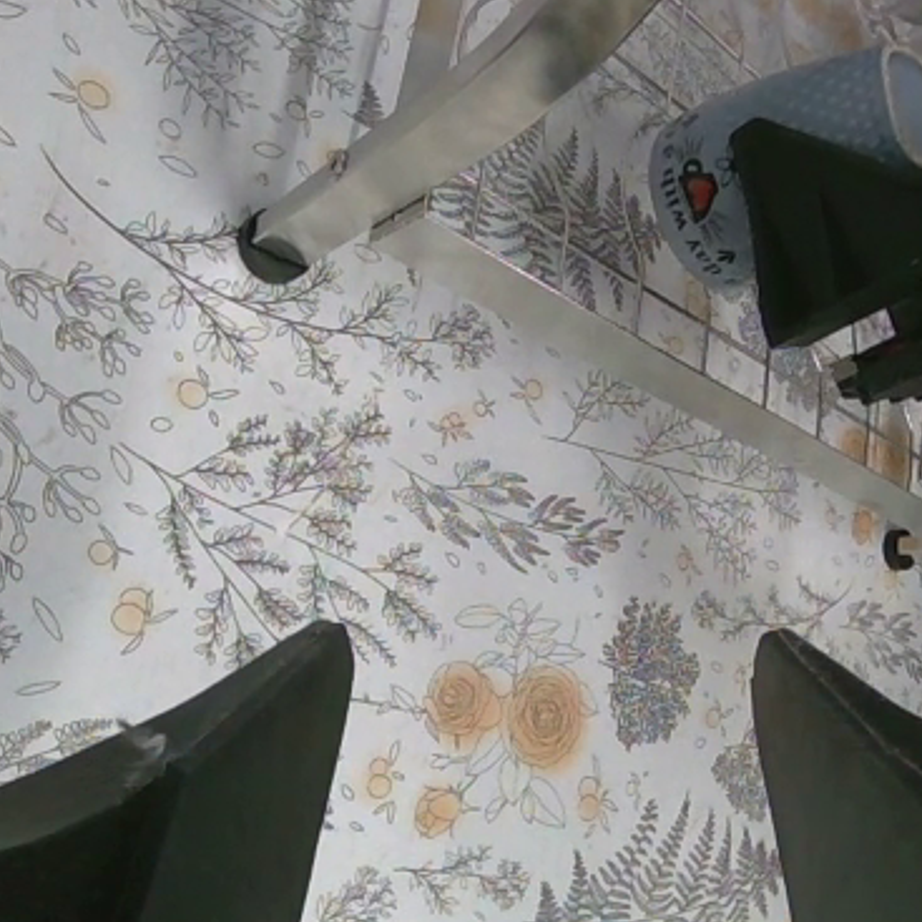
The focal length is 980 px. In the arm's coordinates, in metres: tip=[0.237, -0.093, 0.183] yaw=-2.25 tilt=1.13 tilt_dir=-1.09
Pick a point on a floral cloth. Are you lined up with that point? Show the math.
Floral cloth: pixel (69, 461)
Going straight down, the gripper lands at: (148, 636)
Offset right in the picture ≈ -0.024 m
Offset up in the picture ≈ 0.049 m
Picture right, in the arm's axes = (cos(yaw), sin(yaw)) = (cos(-2.25), sin(-2.25)) = (-0.628, -0.778)
Picture up, in the arm's axes = (-sin(yaw), cos(yaw)) = (0.778, -0.628)
Move = offset right × picture right + offset up × picture up = -0.024 × (-0.628, -0.778) + 0.049 × (0.778, -0.628) = (0.053, -0.012) m
New position = tip + move = (0.237, -0.093) + (0.053, -0.012) = (0.290, -0.105) m
Distance to move = √(0.053² + (-0.012)²) = 0.054 m
Lined up (within 0.02 m)? 0.054 ≥ 0.02, so no
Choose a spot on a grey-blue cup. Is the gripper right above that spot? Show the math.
Grey-blue cup: pixel (873, 104)
Going straight down, the gripper lands at: (148, 636)
Offset right in the picture ≈ 0.166 m
Offset up in the picture ≈ 0.166 m
Picture right, in the arm's axes = (cos(yaw), sin(yaw)) = (cos(-2.25), sin(-2.25)) = (-0.628, -0.778)
Picture up, in the arm's axes = (-sin(yaw), cos(yaw)) = (0.778, -0.628)
Move = offset right × picture right + offset up × picture up = 0.166 × (-0.628, -0.778) + 0.166 × (0.778, -0.628) = (0.025, -0.233) m
New position = tip + move = (0.237, -0.093) + (0.025, -0.233) = (0.262, -0.326) m
Distance to move = √(0.025² + (-0.233)²) = 0.234 m
Lined up (within 0.02 m)? 0.234 ≥ 0.02, so no
